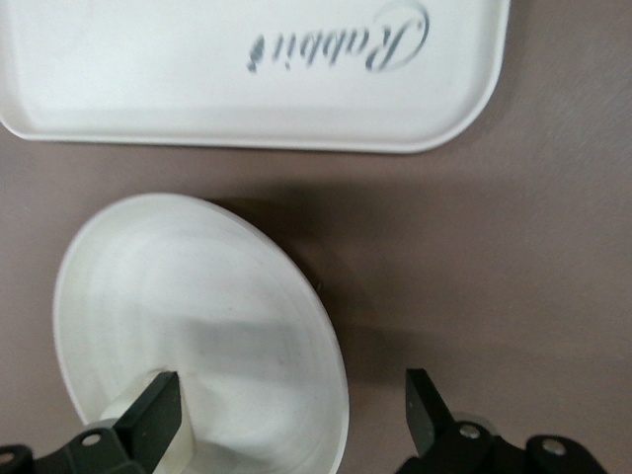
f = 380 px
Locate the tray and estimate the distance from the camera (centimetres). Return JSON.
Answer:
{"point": [247, 69], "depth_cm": 19}
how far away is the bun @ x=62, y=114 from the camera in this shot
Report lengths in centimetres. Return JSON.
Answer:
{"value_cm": null}
